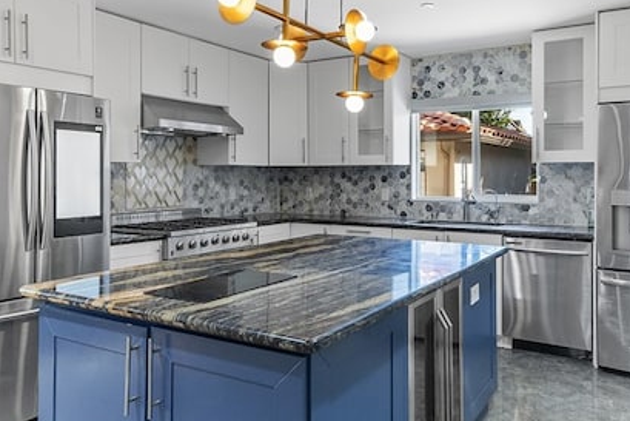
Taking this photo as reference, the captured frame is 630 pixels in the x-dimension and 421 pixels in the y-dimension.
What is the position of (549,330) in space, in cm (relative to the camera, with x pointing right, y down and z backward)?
(170, 87, -391)

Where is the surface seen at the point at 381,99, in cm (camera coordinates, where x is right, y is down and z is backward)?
(62, -104, -497)

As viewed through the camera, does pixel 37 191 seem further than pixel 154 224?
No

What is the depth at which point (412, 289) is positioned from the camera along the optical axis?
1.95 meters

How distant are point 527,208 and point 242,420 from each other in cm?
360

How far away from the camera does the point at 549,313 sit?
3883mm

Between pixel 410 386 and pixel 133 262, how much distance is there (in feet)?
7.52

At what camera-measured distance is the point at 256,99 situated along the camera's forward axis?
5.06m

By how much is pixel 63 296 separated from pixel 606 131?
10.8 ft

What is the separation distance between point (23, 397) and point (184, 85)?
241cm

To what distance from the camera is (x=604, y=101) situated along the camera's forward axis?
3.53 metres

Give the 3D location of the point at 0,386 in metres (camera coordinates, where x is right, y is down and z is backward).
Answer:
(-1.57, 0.87, -2.93)

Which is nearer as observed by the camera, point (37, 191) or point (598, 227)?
point (37, 191)

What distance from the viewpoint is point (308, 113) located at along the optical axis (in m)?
5.32

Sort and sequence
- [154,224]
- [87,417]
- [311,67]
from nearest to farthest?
[87,417], [154,224], [311,67]

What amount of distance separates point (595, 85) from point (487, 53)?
48.2 inches

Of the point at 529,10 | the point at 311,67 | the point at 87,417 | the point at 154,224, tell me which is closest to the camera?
the point at 87,417

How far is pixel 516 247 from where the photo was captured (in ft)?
13.0

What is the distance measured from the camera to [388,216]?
530cm

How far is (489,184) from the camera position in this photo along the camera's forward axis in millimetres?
4810

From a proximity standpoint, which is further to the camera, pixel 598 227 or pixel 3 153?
pixel 598 227

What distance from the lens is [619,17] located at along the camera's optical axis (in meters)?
3.41

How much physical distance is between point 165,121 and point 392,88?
2.03 metres
